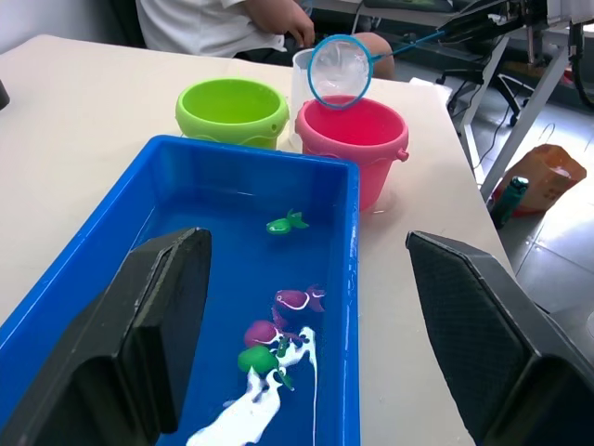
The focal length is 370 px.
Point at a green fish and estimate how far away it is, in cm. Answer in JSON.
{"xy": [281, 227], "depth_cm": 34.3}
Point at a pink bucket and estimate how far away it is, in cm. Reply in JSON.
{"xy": [366, 134], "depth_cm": 40.3}
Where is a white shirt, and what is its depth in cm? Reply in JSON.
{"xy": [190, 27], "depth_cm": 108.6}
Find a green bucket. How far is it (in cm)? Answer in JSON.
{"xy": [242, 111], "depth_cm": 41.5}
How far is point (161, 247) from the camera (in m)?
0.074
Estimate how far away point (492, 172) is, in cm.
139.0
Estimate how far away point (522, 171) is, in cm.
137.8
